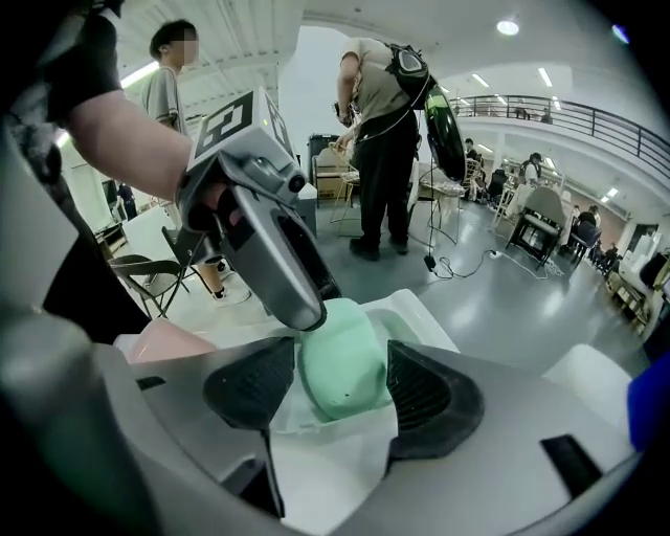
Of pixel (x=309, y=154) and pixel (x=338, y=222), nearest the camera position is pixel (x=338, y=222).
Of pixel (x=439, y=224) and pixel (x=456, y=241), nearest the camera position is pixel (x=456, y=241).
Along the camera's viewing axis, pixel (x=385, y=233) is 4.9 ft out.
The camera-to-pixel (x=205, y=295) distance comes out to 3.7 ft.
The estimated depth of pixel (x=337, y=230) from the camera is 5.2 ft.
